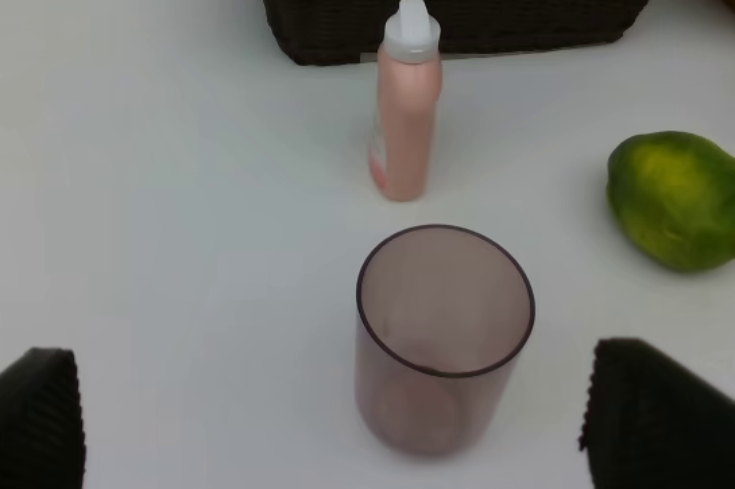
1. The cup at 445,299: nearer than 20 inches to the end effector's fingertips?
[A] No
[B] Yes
[B]
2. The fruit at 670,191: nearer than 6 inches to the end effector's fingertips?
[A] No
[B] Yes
[A]
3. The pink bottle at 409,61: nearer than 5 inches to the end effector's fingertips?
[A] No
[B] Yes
[A]
